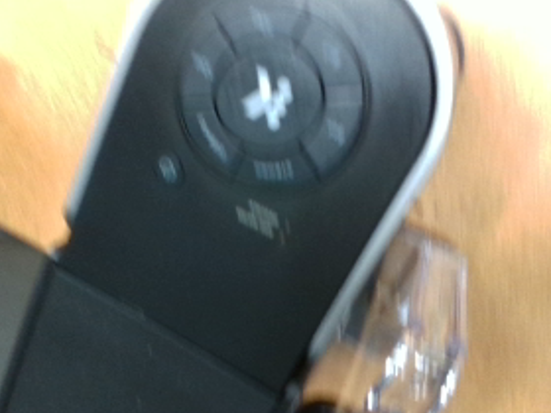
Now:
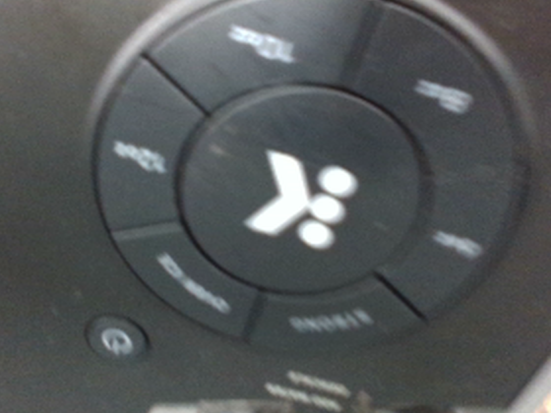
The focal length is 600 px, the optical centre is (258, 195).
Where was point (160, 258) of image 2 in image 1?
[198, 116]
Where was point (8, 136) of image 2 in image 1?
[148, 43]
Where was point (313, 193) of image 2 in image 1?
[273, 91]
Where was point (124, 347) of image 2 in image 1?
[171, 174]
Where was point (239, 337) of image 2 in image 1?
[227, 175]
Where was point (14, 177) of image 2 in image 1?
[144, 65]
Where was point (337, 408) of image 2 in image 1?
[271, 230]
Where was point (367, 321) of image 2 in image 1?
[291, 174]
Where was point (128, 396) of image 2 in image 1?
[165, 208]
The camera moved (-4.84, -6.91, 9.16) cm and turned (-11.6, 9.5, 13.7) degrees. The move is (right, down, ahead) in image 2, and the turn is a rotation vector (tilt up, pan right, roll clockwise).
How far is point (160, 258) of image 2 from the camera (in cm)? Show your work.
In image 1: (198, 116)
Lens distortion: small
Corrected for the turn = (198, 116) rotated by (11.6, -9.5, -13.7) degrees = (56, 14)
Disparity in y = 14 - 258 = -244 px
Pixels from centre = 14 - 195 = -181 px
Depth = (focal length * move down - pixels from centre * move ahead) / disparity = (600 * (-6.91) - (-181) * 9.16) / (-244) = (-4146 - (-1657.96)) / (-244) = -2488.04 / (-244) = 10.2 cm
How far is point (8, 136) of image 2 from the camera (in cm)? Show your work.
In image 1: (148, 43)
Lens distortion: small
Corrected for the turn = (148, 43) rotated by (11.6, -9.5, -13.7) degrees = (-25, -58)
Disparity in y = -58 - 136 = -194 px
Pixels from centre = -58 - 195 = -253 px
Depth = (focal length * move down - pixels from centre * move ahead) / disparity = (600 * (-6.91) - (-253) * 9.16) / (-194) = (-4146 - (-2317.48)) / (-194) = -1828.52 / (-194) = 9.4 cm
